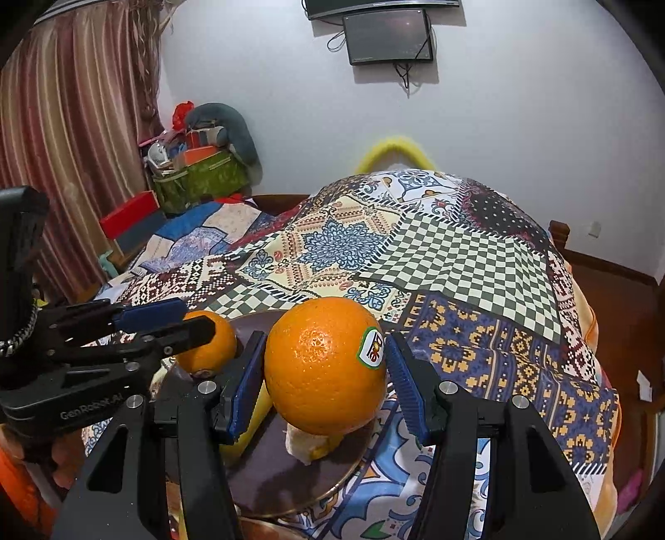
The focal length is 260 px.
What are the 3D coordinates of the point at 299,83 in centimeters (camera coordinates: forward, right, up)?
(108.7, -13.5, 102.5)

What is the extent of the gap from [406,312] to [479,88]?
3.877 feet

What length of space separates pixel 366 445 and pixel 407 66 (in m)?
1.31

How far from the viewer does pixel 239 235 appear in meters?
0.85

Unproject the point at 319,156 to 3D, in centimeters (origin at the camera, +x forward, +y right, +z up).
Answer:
(134.7, -3.3, 67.3)

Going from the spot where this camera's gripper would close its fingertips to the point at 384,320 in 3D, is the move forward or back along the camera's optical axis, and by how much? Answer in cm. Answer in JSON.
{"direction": "forward", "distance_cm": 11.1}

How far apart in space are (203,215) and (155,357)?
3.133 ft

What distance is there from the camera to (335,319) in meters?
0.10

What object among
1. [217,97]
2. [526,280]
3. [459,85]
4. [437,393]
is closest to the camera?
[437,393]

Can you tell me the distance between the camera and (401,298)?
0.851 ft

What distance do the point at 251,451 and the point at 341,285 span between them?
0.20 meters

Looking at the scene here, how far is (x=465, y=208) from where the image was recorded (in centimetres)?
39.5

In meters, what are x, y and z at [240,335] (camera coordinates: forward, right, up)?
(0.234, -0.082, -0.058)

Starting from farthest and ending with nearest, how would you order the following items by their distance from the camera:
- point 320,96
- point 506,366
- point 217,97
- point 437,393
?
1. point 217,97
2. point 320,96
3. point 506,366
4. point 437,393

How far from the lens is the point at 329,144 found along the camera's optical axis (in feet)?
4.19

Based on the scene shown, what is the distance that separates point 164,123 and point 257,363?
2200 mm

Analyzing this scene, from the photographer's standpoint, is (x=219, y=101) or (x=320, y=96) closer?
(x=320, y=96)

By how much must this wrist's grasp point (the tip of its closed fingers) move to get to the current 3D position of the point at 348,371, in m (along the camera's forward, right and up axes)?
(-0.040, 0.008, 0.002)

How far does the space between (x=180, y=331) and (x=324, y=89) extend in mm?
1368

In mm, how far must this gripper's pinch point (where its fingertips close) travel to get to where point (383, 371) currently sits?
37

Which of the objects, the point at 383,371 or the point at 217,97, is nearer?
the point at 383,371

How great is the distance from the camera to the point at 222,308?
295mm

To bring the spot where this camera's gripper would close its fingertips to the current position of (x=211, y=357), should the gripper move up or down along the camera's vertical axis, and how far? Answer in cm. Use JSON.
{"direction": "down", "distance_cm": 3.2}

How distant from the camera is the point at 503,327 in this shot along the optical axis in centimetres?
20.8

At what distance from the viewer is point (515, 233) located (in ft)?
1.12

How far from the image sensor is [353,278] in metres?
0.30

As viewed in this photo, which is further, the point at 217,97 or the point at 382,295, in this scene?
the point at 217,97
